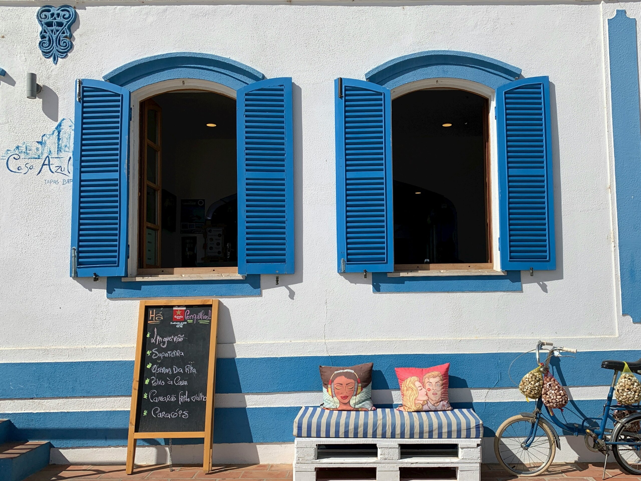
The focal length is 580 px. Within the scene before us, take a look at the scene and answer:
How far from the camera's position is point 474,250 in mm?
8078

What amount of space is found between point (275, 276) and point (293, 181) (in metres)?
0.86

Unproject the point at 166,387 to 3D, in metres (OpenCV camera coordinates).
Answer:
(-1.31, 1.25, 4.97)

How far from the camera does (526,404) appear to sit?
508 centimetres

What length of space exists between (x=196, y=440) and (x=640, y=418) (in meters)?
3.67

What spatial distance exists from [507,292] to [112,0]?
4.44m

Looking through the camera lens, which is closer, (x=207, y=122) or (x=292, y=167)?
(x=292, y=167)

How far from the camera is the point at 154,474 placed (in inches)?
189

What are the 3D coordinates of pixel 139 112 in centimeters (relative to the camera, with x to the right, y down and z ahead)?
(-171, -120, 549)

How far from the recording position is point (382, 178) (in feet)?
17.1

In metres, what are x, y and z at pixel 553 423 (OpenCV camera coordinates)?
(2.00, 1.57, 5.02)

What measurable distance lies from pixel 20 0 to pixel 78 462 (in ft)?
13.7

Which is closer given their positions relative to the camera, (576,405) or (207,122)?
(576,405)

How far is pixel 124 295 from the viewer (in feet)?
16.9

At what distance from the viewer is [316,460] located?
14.7 feet

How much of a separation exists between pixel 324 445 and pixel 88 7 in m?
4.43

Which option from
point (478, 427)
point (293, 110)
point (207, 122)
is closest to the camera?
point (478, 427)

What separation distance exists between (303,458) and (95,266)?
2438mm

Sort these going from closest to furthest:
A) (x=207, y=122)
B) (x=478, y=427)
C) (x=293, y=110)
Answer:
(x=478, y=427) → (x=293, y=110) → (x=207, y=122)

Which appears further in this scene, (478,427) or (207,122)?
(207,122)

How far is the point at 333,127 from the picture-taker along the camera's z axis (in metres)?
5.29

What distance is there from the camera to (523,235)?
5.17 metres

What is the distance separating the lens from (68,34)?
17.5ft
